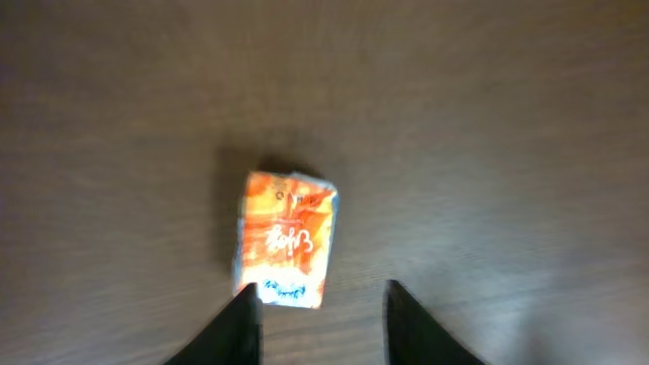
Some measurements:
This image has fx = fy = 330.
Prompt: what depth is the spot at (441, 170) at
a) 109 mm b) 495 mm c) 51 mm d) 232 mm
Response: d)

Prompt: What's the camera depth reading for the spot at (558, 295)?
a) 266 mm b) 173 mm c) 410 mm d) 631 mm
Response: a)

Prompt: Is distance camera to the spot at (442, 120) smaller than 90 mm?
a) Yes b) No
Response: b)

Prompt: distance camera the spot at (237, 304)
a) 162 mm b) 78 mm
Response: b)

